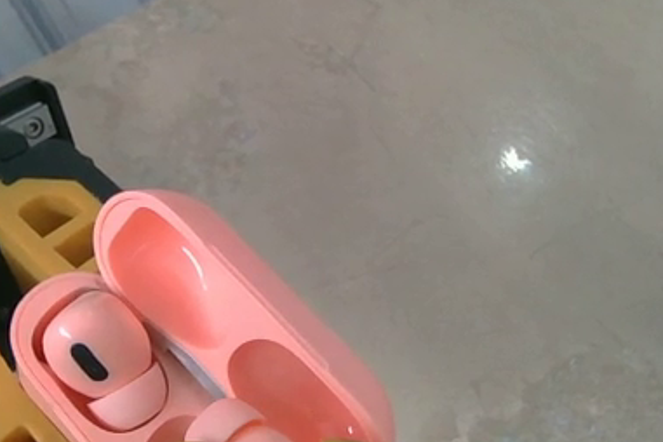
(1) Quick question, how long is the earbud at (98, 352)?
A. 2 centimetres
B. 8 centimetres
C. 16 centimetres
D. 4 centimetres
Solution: A. 2 centimetres
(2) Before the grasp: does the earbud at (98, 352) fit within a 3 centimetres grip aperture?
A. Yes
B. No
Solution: A. Yes
